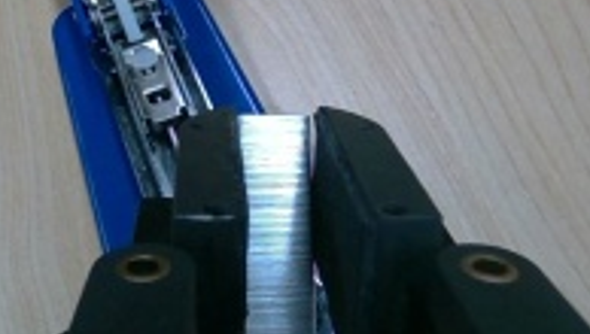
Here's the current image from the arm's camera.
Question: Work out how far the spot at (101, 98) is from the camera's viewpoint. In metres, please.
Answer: about 0.186 m

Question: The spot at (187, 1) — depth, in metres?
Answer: about 0.202 m

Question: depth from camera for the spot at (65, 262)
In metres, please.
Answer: about 0.181 m

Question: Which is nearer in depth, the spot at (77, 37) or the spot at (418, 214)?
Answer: the spot at (418, 214)

